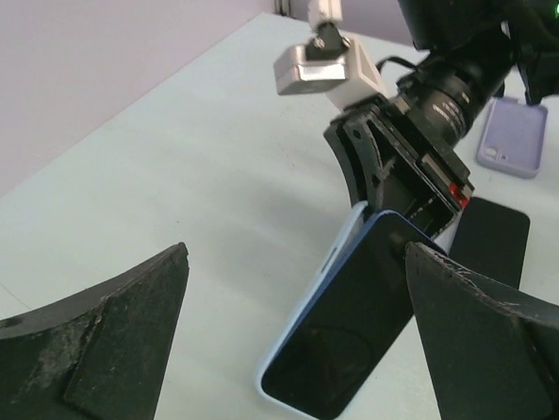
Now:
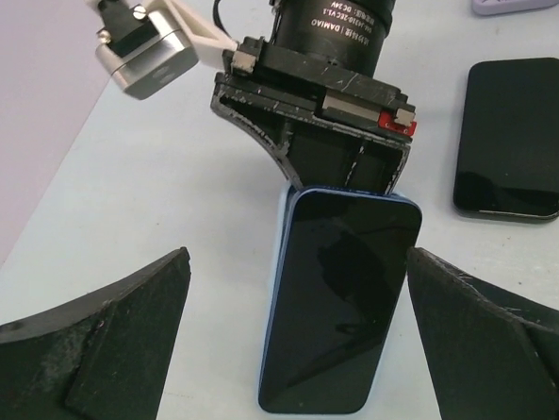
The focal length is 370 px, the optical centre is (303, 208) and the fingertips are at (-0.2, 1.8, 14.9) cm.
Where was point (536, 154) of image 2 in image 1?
[502, 274]
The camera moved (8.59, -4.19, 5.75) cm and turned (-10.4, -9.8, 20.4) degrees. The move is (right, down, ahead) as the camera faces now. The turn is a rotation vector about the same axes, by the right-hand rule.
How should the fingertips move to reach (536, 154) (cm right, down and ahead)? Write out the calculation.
In image 1: (502, 274)
Lens distortion: small
Without the rotation = (502, 274) rotated by (10.4, 9.8, -20.4) degrees = (592, 117)
Disparity in x = 592 - 536 = 56 px
Pixels from centre = 592 - 303 = 289 px
Depth = (focal length * move right - pixels from centre * move ahead) / disparity = (370 * 8.59 - 289 * 5.75) / 56 = (3178.3 - 1661.75) / 56 = 1516.55 / 56 = 27.1 cm
Right of the camera ≈ 17.4 cm
Down from the camera ≈ -4.0 cm
Offset = (right, down, depth) - fingertips = (17.4, -4.0, 27.1) - (-0.2, 1.8, 14.9) = (17.6, -5.8, 12.2) cm
Is that point where the fingertips would close? no
